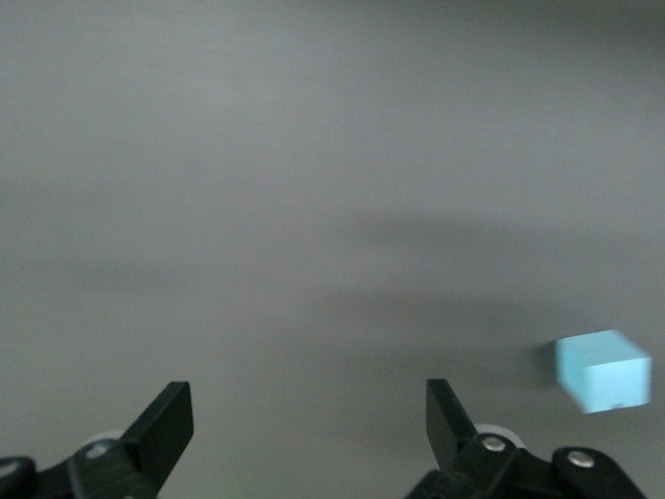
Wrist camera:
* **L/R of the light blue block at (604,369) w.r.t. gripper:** right
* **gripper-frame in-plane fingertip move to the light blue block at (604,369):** 29cm to the right, 8cm down
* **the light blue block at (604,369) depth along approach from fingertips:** 25cm
